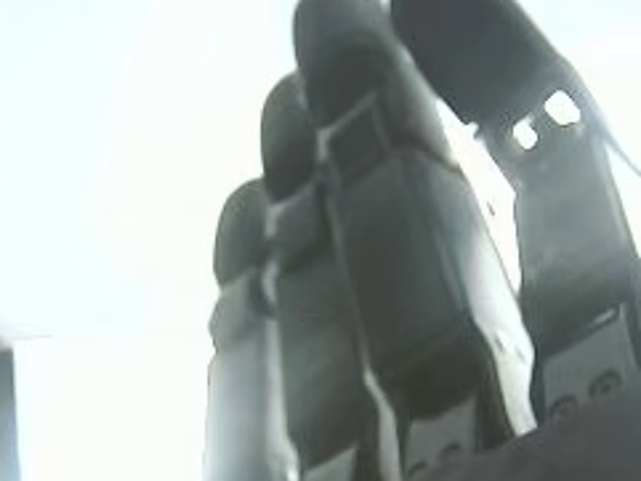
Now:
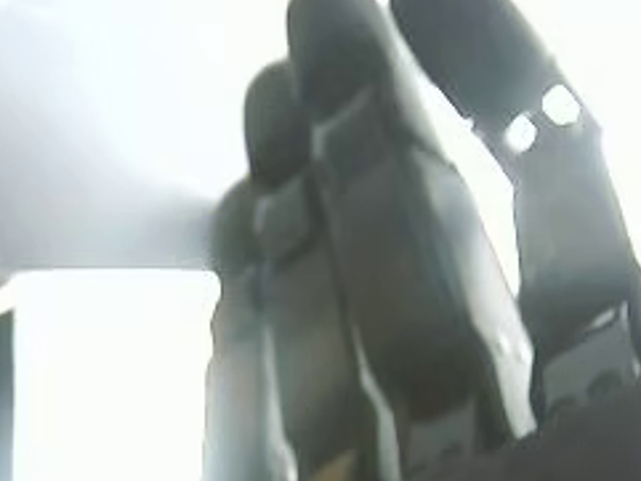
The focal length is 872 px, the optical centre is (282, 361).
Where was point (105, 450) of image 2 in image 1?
out of view
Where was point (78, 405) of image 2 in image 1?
out of view
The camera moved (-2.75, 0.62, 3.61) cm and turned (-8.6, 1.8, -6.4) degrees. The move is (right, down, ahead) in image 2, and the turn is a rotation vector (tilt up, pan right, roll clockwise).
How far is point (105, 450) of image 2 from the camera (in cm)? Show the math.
Match in image 1: out of view, so can't triangulate
Depth by eye ≈ 59.4 cm
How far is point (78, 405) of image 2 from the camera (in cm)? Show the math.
Match in image 1: out of view, so can't triangulate
Depth by eye ≈ 59.0 cm
